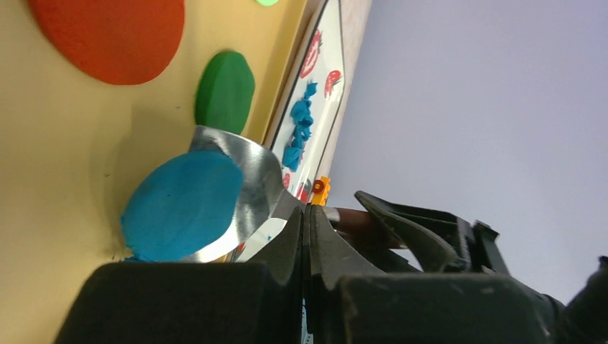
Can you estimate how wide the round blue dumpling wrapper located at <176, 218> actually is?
2.4 inches.

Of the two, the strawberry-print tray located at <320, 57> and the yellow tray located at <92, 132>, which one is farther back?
The strawberry-print tray.

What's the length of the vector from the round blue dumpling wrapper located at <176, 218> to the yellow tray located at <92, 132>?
2.1 inches.

